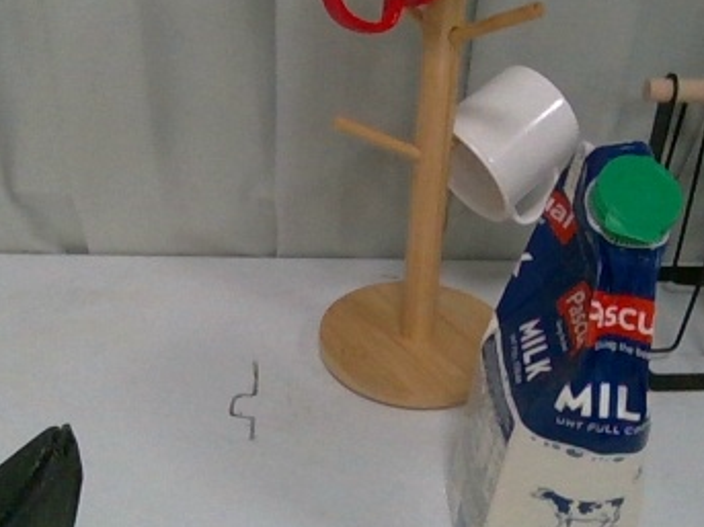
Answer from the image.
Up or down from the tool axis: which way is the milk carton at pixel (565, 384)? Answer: down
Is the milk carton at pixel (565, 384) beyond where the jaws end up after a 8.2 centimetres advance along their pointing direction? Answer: Yes.
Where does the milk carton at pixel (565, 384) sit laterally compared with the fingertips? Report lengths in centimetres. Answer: right: 7.9
